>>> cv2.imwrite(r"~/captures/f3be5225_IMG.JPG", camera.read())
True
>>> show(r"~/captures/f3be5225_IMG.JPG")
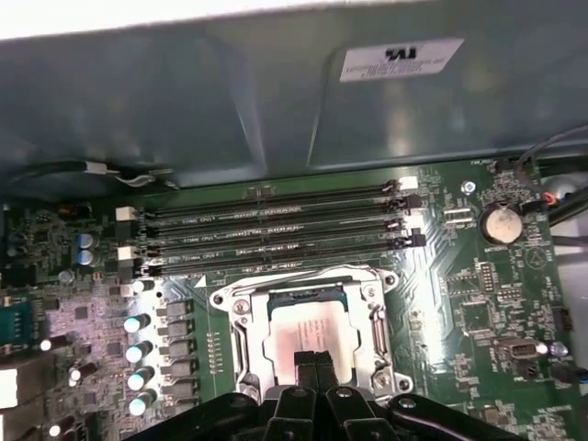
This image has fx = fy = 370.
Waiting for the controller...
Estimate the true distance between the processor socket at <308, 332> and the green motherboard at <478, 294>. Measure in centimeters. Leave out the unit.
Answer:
9.7
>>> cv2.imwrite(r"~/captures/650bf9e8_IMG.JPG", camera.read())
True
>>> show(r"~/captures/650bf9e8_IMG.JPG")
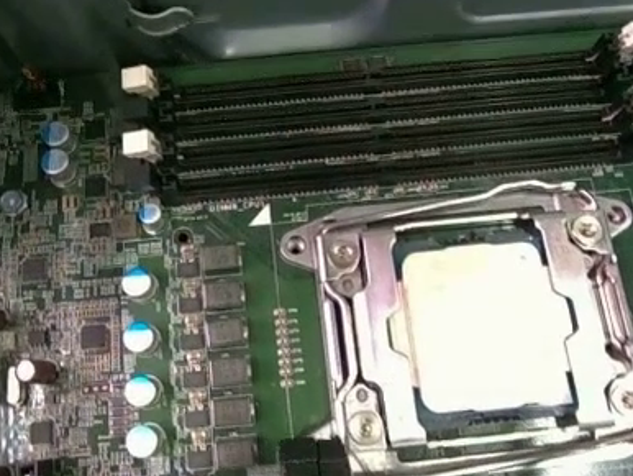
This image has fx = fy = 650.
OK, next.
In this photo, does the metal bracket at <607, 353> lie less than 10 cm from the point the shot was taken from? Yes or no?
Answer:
No.
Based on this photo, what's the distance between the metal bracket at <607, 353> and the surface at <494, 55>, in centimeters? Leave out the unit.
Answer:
9.5
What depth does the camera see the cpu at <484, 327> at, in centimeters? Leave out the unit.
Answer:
17.6
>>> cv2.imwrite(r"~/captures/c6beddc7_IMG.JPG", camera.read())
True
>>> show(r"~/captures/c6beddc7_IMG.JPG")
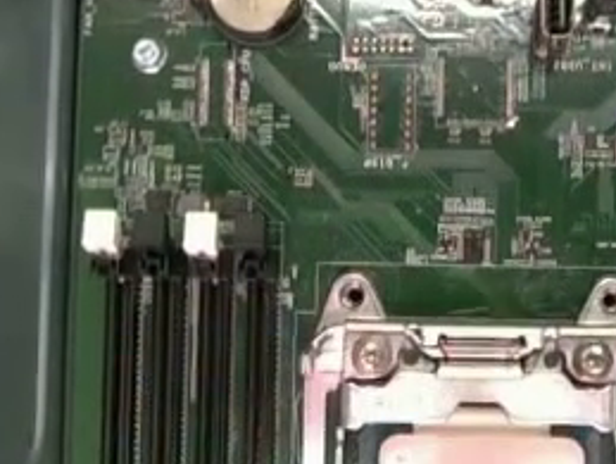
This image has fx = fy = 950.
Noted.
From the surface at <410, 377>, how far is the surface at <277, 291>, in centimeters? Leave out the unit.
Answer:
3.4
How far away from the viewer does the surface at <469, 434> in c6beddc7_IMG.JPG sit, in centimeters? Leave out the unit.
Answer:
19.3
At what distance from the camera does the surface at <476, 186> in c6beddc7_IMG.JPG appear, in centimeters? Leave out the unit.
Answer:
20.3
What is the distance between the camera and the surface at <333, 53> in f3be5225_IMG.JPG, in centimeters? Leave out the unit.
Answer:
9.3
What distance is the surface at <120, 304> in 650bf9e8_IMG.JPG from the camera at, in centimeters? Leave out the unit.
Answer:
18.0
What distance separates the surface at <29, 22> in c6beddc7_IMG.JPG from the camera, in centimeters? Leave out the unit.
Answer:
19.9
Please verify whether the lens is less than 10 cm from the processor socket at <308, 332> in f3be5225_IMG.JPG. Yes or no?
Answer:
No.
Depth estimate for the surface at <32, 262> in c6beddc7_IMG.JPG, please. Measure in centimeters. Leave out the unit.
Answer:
20.2
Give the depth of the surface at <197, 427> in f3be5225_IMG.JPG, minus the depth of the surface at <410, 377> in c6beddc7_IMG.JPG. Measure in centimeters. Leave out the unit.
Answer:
-10.4
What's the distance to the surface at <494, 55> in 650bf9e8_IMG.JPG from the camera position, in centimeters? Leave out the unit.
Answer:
20.6
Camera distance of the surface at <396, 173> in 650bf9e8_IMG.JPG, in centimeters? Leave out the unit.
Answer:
19.3
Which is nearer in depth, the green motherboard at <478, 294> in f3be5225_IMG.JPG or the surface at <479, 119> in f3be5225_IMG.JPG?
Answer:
surface at <479, 119> in f3be5225_IMG.JPG
